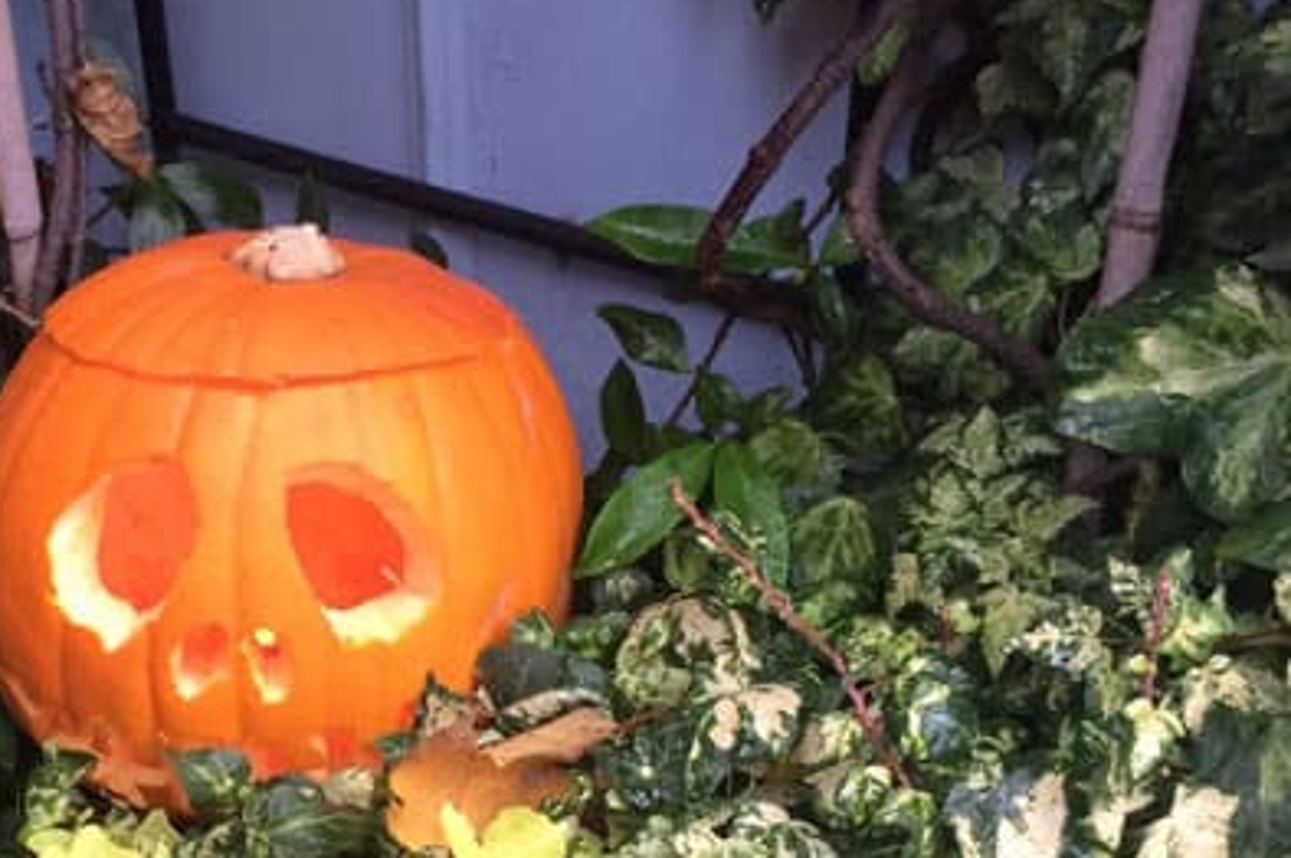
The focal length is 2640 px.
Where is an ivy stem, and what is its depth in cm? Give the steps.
Pixel: (797, 630)
Endpoints: (673, 479), (912, 790)
Size in the image = sqrt((912 - 673)**2 + (790 - 479)**2) = 392 px
True size ~ 16.0 cm
Depth = focal length * true size / size in the image = 2640 * 16.0 / 392 = 107.8 cm
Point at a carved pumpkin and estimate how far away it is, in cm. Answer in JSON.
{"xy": [260, 502], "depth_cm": 108.6}
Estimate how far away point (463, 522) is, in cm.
110.9
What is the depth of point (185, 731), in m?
1.12
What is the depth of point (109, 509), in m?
1.12
